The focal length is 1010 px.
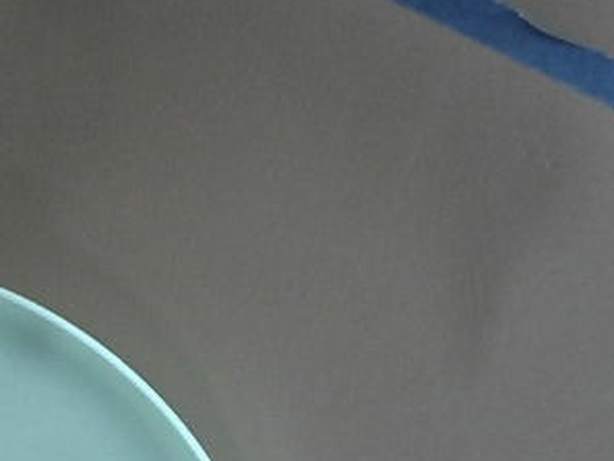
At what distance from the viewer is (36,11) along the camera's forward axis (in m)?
0.24

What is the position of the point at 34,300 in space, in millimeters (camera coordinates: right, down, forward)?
(-64, 17, 243)

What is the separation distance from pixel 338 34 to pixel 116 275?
0.08 meters

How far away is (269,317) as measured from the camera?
237 mm

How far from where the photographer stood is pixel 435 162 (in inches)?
9.05

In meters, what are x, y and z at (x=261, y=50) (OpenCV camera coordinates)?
(-0.010, -0.042, 0.233)

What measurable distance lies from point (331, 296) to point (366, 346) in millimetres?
14

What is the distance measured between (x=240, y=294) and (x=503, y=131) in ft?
0.23

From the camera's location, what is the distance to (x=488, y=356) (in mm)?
231

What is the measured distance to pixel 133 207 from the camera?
9.42 inches

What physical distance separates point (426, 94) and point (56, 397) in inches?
4.33

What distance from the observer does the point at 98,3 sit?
23.6cm

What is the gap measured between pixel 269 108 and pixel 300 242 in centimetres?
3.2

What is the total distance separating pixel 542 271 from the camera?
22.9cm

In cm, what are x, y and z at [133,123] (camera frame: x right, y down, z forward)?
(-4.0, -2.5, 23.7)

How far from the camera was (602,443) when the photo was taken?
0.23m

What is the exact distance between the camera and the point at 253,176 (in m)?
0.23
